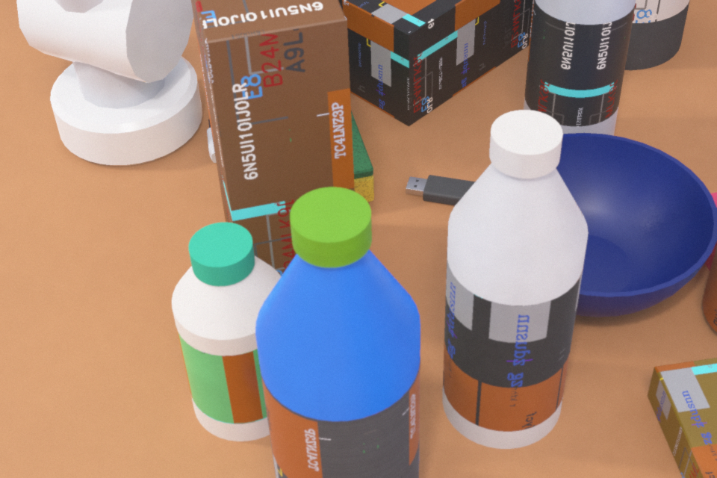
**Question:** Point (509, 127) is how far from the camera, in centimetres?
**Answer:** approx. 47.6 cm

**Question:** The bottle at (224, 330) is how far from the camera, in centimetres?
**Answer:** approx. 53.0 cm

**Question:** The box at (275, 110) is how far from the camera, in centimetres?
**Answer:** approx. 54.6 cm

**Question:** Point (477, 149) is how far from the camera, in centimetres?
**Answer:** approx. 75.1 cm

